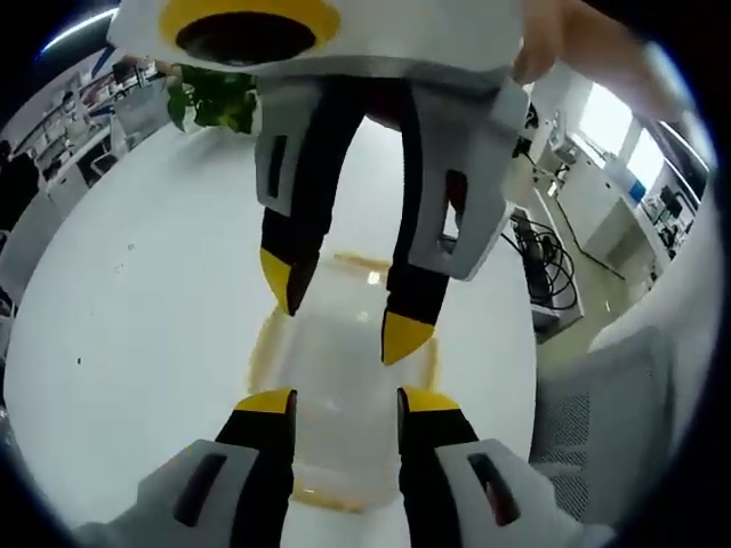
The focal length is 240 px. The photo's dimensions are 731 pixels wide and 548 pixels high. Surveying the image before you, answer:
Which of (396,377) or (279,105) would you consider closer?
(279,105)

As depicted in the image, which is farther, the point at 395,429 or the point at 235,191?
the point at 235,191

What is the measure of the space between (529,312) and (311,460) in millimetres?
305

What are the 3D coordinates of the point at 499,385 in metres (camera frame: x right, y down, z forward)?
(0.148, 0.116, 0.208)

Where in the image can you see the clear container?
(342, 389)

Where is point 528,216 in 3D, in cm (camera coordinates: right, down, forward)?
(44.7, -16.1, 51.9)

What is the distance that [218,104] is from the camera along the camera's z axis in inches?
13.12

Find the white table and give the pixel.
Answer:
[136, 343]

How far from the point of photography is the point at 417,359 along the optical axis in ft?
0.73

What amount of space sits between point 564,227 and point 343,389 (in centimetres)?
251.9

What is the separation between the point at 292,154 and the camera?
0.270 feet

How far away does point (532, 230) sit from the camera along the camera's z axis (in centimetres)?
48.4

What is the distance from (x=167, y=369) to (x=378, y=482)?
0.778ft

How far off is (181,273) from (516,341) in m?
0.42

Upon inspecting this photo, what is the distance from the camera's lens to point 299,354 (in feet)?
0.70

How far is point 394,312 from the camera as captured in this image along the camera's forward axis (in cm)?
9.7

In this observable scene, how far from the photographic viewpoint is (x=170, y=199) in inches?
13.09

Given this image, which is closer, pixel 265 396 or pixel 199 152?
pixel 265 396

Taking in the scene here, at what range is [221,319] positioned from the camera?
0.22 metres
